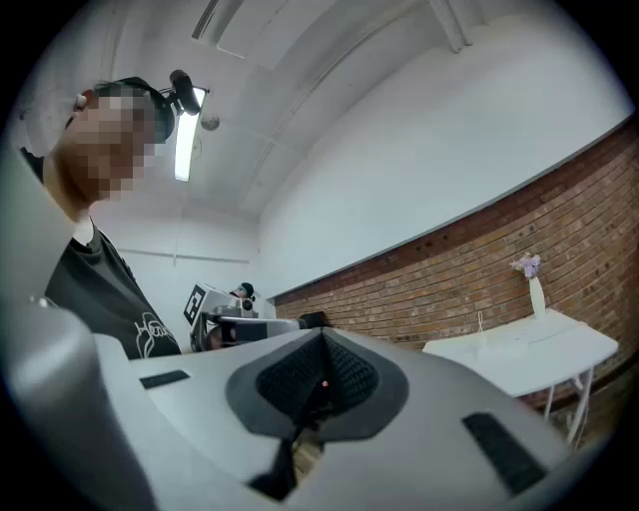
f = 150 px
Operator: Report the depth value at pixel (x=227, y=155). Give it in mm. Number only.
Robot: 1635
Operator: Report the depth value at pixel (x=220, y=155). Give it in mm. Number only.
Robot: 1601
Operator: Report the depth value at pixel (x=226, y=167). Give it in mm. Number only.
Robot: 1803
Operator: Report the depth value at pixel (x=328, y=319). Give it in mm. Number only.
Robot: 1527
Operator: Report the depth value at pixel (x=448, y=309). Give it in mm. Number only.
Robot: 754
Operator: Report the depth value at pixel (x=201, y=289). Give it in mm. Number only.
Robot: 186
